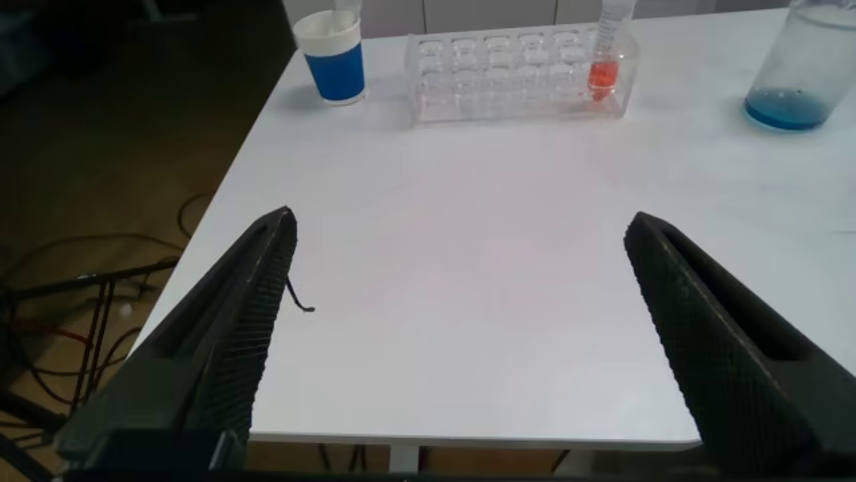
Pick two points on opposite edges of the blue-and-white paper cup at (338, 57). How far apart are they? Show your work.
Actual size ≈ 6.3 cm
Edge pixels: (306, 60), (361, 55)
Apparent size = √((361 - 306)² + (60 - 55)²) = 55 px
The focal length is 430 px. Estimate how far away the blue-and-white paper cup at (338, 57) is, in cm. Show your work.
Distance = focal length × actual size / apparent size = 430 × 6.3 / 55 = 49.3 cm
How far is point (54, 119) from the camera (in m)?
2.209
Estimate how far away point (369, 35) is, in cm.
129.5
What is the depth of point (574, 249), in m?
0.359
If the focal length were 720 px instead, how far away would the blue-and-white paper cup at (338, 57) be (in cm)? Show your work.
Distance = focal length × actual size / apparent size = 720 × 6.3 / 55 = 82.5 cm
